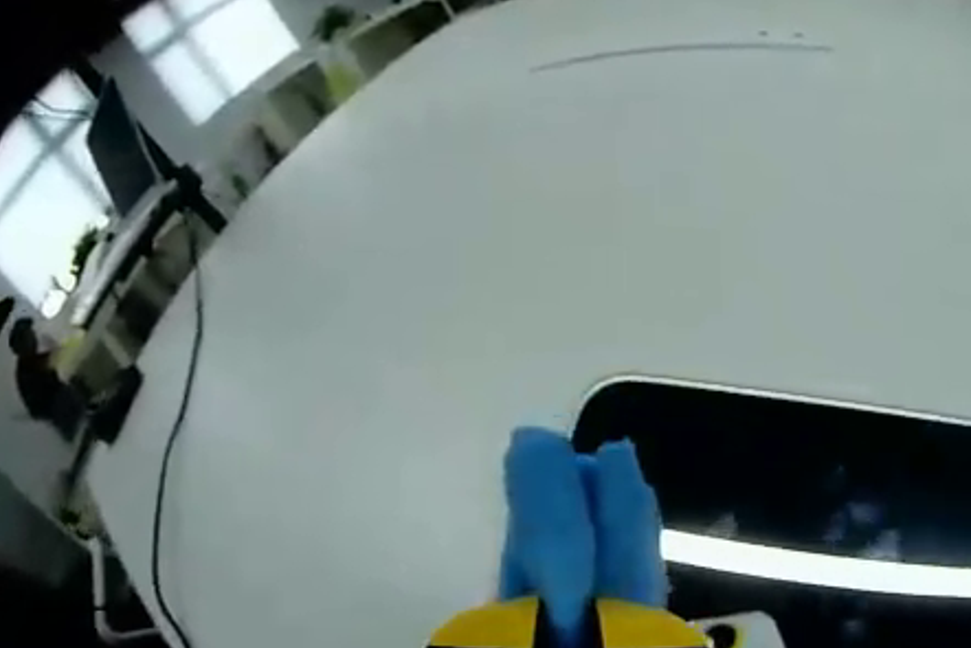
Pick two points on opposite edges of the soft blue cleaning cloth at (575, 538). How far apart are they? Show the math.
True size: about 3.9 cm
Edge pixels: (508, 535), (658, 543)
Size in the image = sqrt((658 - 508)^2 + (543 - 535)^2) = 150 px
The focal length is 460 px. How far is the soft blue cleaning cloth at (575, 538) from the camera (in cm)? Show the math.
Depth = focal length * true size / size in the image = 460 * 3.9 / 150 = 12.0 cm
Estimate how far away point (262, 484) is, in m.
0.215
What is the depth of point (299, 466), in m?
0.210
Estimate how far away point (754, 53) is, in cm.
28.8
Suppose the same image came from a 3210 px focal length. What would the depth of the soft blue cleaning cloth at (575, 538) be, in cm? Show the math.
Depth = focal length * true size / size in the image = 3210 * 3.9 / 150 = 83.5 cm
